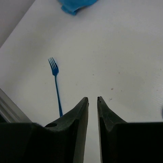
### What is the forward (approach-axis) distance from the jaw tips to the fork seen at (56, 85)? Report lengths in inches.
7.0 inches

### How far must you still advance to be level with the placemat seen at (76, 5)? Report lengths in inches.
16.6 inches

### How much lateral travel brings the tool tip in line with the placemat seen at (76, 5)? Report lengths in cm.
6.4 centimeters left

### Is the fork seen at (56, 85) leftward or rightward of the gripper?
Left

